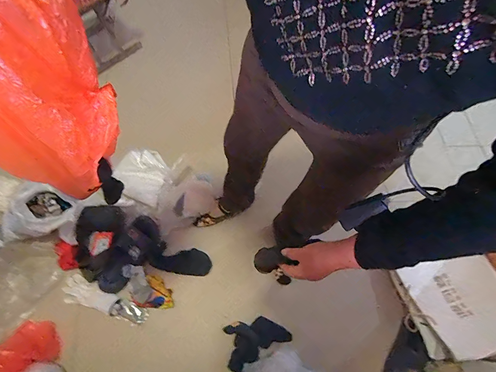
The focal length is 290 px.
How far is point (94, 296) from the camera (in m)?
0.982
